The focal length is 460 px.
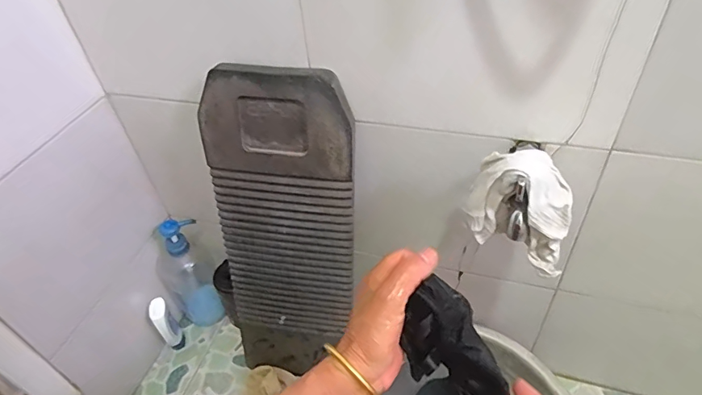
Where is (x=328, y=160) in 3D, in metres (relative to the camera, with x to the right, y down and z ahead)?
(-0.028, -0.045, 0.559)

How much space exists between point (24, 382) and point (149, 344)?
0.214 meters

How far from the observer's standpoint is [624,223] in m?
0.564

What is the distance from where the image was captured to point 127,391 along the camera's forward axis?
817 mm

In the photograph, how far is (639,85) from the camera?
0.434 m

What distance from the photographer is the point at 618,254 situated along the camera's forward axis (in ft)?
1.933

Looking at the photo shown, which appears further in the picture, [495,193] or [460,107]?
[460,107]

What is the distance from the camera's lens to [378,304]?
35.0 cm

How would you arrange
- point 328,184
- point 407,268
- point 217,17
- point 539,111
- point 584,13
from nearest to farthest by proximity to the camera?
point 407,268 < point 584,13 < point 539,111 < point 328,184 < point 217,17

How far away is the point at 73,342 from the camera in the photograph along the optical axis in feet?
2.286

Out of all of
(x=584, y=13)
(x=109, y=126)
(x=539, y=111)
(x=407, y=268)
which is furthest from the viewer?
(x=109, y=126)

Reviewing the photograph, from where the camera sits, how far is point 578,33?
420mm

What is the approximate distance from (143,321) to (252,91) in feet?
1.635

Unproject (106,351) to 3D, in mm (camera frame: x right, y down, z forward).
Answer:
(-396, 250, 750)

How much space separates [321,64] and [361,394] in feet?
1.129

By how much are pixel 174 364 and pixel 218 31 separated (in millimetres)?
608

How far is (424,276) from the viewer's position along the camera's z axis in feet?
1.172

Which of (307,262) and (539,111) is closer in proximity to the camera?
(539,111)

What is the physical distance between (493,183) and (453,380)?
176mm

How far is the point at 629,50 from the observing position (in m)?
0.416

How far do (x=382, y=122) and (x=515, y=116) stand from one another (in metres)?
0.149

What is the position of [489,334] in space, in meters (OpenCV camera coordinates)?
(0.218, 0.217, 0.731)

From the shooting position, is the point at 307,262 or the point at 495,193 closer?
the point at 495,193
